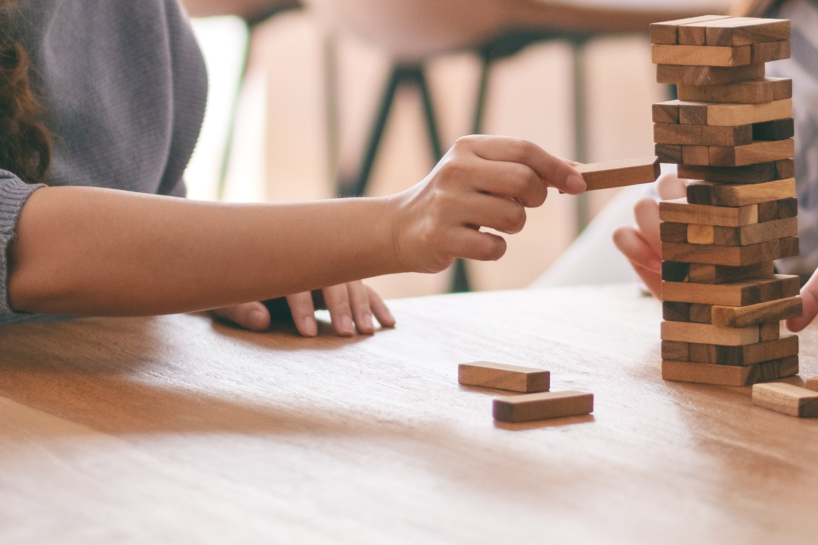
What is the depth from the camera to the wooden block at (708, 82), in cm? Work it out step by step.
Edges: (658, 79), (765, 79)
Actual span across the line of sight ≈ 5.3 cm
Apparent span = 765 - 658 = 107 px
Focal length ≈ 4580 px
Distance from the camera = focal length · actual span / apparent span = 4580 · 5.3 / 107 = 226.9 cm
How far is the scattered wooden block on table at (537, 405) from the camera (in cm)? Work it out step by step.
Edges: (491, 412), (594, 401)
Actual span across the line of sight ≈ 4.9 cm
Apparent span = √((594 - 491)² + (412 - 401)²) = 104 px
Distance from the camera = focal length · actual span / apparent span = 4580 · 4.9 / 104 = 215.8 cm
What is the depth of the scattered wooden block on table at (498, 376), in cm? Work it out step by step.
Edges: (458, 370), (550, 382)
Actual span across the line of sight ≈ 4.5 cm
Apparent span = √((550 - 458)² + (382 - 370)²) = 93 px
Distance from the camera = focal length · actual span / apparent span = 4580 · 4.5 / 93 = 221.6 cm
